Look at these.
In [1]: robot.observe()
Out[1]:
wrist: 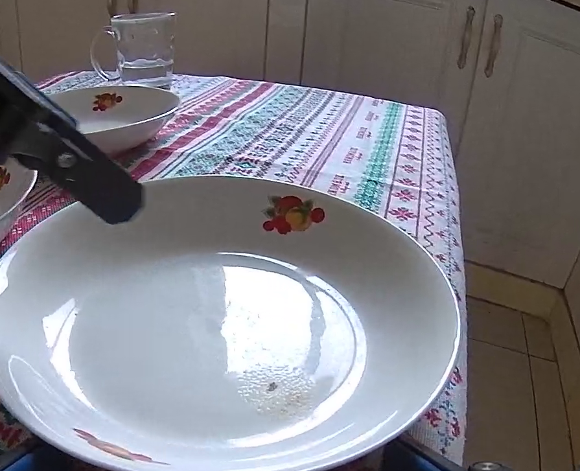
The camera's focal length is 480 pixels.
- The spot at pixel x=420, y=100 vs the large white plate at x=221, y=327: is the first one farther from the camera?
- yes
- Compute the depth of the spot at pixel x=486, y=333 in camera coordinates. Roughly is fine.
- approx. 110cm
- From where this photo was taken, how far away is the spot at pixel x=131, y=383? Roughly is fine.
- approx. 15cm
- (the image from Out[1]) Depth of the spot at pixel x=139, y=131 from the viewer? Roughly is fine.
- approx. 34cm
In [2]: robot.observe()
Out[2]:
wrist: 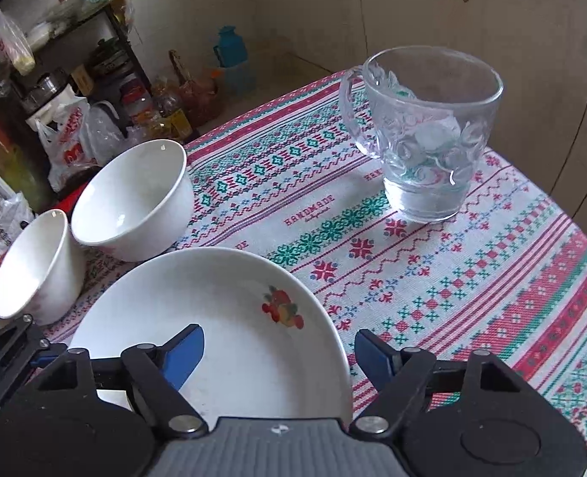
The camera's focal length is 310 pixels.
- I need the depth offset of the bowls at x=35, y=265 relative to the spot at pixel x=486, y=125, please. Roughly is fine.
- approx. 10cm
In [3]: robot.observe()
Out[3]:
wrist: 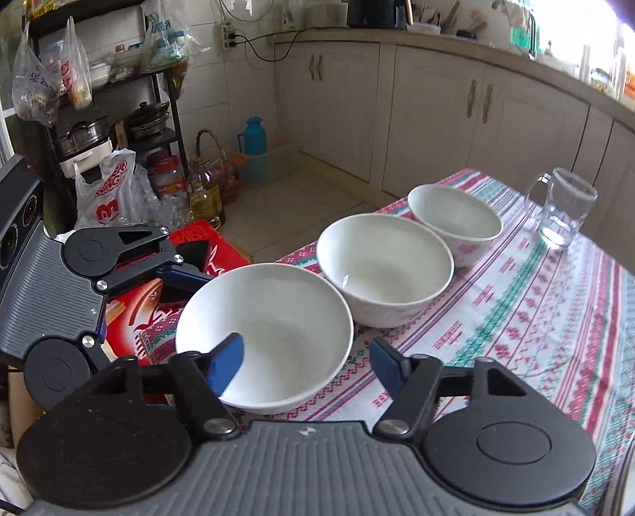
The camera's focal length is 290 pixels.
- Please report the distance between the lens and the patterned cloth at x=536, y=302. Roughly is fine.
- approx. 25cm
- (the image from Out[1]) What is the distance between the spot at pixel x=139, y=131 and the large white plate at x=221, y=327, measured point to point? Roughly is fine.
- approx. 20cm
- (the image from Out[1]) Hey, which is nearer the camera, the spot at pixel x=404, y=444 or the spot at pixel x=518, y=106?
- the spot at pixel x=404, y=444
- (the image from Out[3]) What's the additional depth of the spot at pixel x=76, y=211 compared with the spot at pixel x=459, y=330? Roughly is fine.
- approx. 66cm
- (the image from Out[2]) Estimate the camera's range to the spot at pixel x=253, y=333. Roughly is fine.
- approx. 17cm
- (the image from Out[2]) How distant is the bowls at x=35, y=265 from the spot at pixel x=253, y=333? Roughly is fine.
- approx. 25cm
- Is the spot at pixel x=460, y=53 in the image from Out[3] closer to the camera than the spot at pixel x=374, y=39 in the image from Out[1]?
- yes
